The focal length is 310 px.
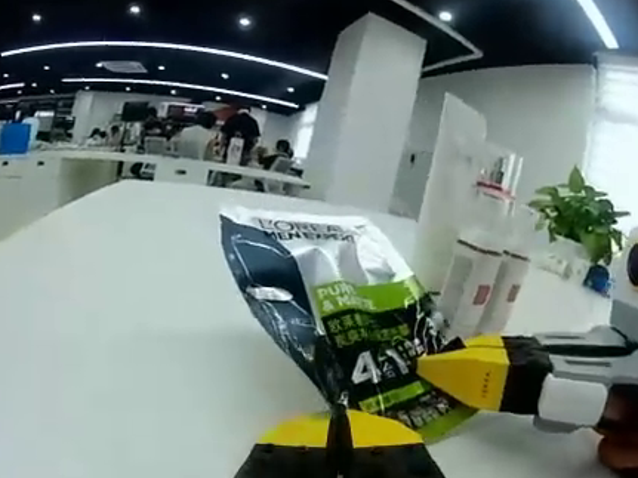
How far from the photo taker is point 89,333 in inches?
5.25

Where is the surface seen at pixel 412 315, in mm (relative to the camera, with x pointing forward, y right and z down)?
(145, 46, 37)

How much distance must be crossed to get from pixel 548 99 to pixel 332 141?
1.97 meters

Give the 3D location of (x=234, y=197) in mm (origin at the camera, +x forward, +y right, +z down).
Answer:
(729, -202, -101)

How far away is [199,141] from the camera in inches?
97.28

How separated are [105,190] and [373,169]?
7.782ft

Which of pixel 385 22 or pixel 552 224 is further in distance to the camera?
pixel 385 22

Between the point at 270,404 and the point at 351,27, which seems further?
the point at 351,27

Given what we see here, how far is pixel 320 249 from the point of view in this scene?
141 millimetres

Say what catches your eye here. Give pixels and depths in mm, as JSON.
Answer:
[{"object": "white tabletop", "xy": [98, 320], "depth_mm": 148}, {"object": "green-and-black sachet", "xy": [342, 320], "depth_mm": 126}]

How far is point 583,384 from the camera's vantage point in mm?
78

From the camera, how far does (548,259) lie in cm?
85.1

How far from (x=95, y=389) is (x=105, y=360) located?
22 millimetres

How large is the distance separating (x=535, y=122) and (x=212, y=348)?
2901 millimetres

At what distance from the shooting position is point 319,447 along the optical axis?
0.246 ft

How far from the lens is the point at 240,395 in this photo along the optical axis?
12.6 cm

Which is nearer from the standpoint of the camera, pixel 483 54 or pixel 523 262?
pixel 523 262

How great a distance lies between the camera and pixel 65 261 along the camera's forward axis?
0.20 meters
